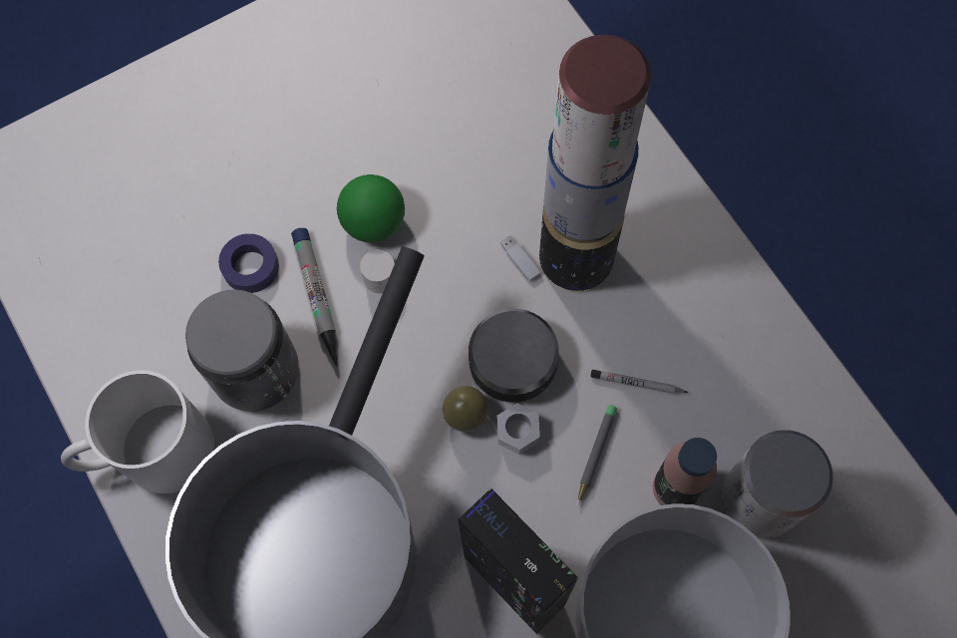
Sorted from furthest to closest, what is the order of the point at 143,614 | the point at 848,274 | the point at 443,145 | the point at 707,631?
the point at 848,274, the point at 143,614, the point at 443,145, the point at 707,631

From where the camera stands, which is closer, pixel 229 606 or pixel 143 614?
pixel 229 606

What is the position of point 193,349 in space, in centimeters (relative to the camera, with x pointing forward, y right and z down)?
(100.8, -24.7, 2.6)

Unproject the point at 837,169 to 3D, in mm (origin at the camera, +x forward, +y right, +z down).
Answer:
(2166, 669, -278)

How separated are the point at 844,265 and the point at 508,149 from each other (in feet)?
3.619

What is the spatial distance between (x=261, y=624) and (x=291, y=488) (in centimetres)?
12.3

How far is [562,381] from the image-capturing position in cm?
111.0

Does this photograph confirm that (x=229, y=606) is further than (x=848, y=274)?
No

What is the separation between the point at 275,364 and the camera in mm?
1029

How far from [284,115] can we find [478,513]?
53.5cm

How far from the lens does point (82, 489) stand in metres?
1.980

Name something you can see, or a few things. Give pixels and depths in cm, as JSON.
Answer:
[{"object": "pot", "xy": [299, 518], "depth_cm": 106.5}, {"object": "marker", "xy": [315, 290], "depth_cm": 112.8}]

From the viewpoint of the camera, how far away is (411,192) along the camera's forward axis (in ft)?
3.877

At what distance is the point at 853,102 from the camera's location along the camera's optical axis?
221.4 centimetres

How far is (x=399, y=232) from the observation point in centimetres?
116.7

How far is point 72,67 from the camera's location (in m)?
2.268

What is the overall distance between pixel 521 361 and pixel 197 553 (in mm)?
338

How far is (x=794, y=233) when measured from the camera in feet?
6.963
